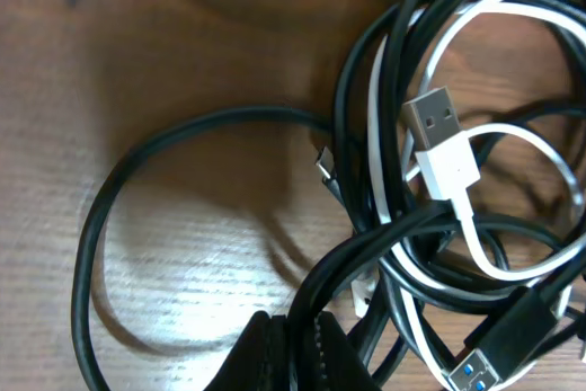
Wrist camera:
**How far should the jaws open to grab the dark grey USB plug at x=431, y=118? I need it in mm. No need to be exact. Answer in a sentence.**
The width across the dark grey USB plug at x=431, y=118 works out to 12 mm.

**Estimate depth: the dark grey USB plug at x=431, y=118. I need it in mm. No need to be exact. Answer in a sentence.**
In this image, the depth of the dark grey USB plug at x=431, y=118 is roughly 89 mm.

